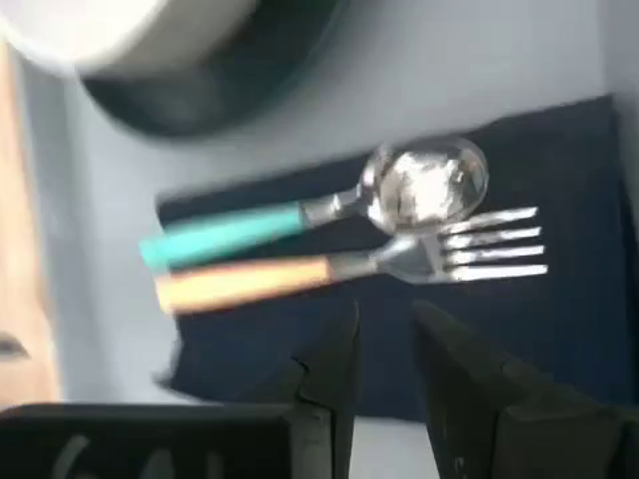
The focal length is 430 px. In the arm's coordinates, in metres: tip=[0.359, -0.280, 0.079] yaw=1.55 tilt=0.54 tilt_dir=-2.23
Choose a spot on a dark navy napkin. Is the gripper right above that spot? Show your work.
Dark navy napkin: at (555, 317)
Going straight down, the gripper lands at: (441, 283)
Error right in the picture ≈ 0.040 m
Error up in the picture ≈ -0.009 m
Picture right, in the arm's axes = (cos(yaw), sin(yaw)) = (cos(1.55), sin(1.55)) = (0.021, 1.000)
Picture up, in the arm's axes = (-sin(yaw), cos(yaw)) = (-1.000, 0.021)
Move = error right * picture right + error up * picture up = 0.040 * (0.021, 1.000) + (-0.009) * (-1.000, 0.021) = (0.010, 0.040) m
New position = tip + move = (0.359, -0.280) + (0.010, 0.040) = (0.369, -0.240) m
Distance to move = sqrt(0.010^2 + 0.040^2) = 0.041 m
Lined up (within 0.02 m)? 0.041 >= 0.02, so no
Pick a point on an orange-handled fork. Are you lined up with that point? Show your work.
Orange-handled fork: at (430, 258)
Going straight down, the gripper lands at: (441, 283)
Error right in the picture ≈ -0.004 m
Error up in the picture ≈ 0.009 m
Picture right, in the arm's axes = (cos(yaw), sin(yaw)) = (cos(1.55), sin(1.55)) = (0.021, 1.000)
Picture up, in the arm's axes = (-sin(yaw), cos(yaw)) = (-1.000, 0.021)
Move = error right * picture right + error up * picture up = -0.004 * (0.021, 1.000) + 0.009 * (-1.000, 0.021) = (-0.009, -0.004) m
New position = tip + move = (0.359, -0.280) + (-0.009, -0.004) = (0.350, -0.284) m
Distance to move = sqrt((-0.009)^2 + (-0.004)^2) = 0.010 m
Lined up (within 0.02 m)? 0.010 < 0.02, so yes
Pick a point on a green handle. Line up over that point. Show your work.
Green handle: at (203, 240)
Going straight down, the gripper lands at: (441, 283)
Error right in the picture ≈ -0.122 m
Error up in the picture ≈ 0.013 m
Picture right, in the arm's axes = (cos(yaw), sin(yaw)) = (cos(1.55), sin(1.55)) = (0.021, 1.000)
Picture up, in the arm's axes = (-sin(yaw), cos(yaw)) = (-1.000, 0.021)
Move = error right * picture right + error up * picture up = -0.122 * (0.021, 1.000) + 0.013 * (-1.000, 0.021) = (-0.016, -0.122) m
New position = tip + move = (0.359, -0.280) + (-0.016, -0.122) = (0.343, -0.402) m
Distance to move = sqrt((-0.016)^2 + (-0.122)^2) = 0.123 m
Lined up before moving (within 0.02 m)? 0.123 >= 0.02, so no
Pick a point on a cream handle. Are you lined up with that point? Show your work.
Cream handle: at (226, 285)
Going straight down, the gripper lands at: (441, 283)
Error right in the picture ≈ -0.106 m
Error up in the picture ≈ -0.008 m
Picture right, in the arm's axes = (cos(yaw), sin(yaw)) = (cos(1.55), sin(1.55)) = (0.021, 1.000)
Picture up, in the arm's axes = (-sin(yaw), cos(yaw)) = (-1.000, 0.021)
Move = error right * picture right + error up * picture up = -0.106 * (0.021, 1.000) + (-0.008) * (-1.000, 0.021) = (0.006, -0.106) m
New position = tip + move = (0.359, -0.280) + (0.006, -0.106) = (0.365, -0.386) m
Distance to move = sqrt(0.006^2 + (-0.106)^2) = 0.106 m
Lined up (within 0.02 m)? 0.106 >= 0.02, so no
